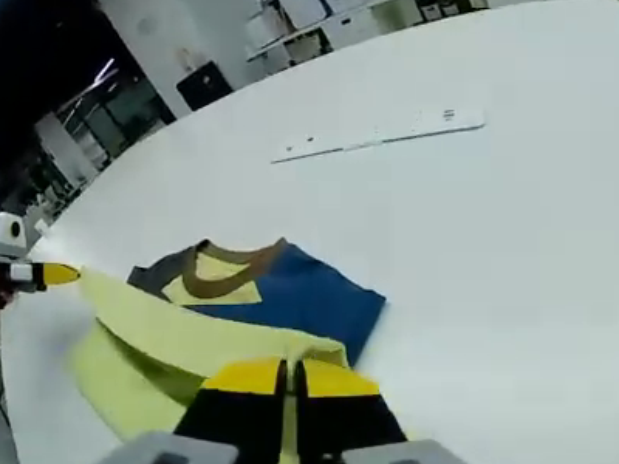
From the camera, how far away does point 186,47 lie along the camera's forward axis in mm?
2335

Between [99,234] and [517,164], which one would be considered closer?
[517,164]

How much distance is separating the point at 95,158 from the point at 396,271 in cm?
603.3

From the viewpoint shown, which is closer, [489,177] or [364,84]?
[489,177]

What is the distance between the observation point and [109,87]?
417.0cm

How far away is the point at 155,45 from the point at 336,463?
3.281 metres

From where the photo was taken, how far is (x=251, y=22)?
2190 millimetres

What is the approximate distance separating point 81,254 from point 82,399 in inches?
19.19

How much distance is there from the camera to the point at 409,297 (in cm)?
20.8

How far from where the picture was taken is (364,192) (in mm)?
313

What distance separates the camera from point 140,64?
2658mm

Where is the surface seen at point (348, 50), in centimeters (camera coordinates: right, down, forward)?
(11.5, -48.8, 78.2)

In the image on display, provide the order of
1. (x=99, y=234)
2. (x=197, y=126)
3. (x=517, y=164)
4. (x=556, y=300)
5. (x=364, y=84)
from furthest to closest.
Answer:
(x=197, y=126) > (x=99, y=234) > (x=364, y=84) > (x=517, y=164) > (x=556, y=300)

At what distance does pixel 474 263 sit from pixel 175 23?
2.945 m

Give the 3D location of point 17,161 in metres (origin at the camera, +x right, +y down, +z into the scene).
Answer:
(-4.800, -1.057, 3.701)

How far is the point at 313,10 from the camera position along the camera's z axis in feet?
6.319

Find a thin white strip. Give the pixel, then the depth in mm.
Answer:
(378,135), 376 mm

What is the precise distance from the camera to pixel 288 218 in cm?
33.8
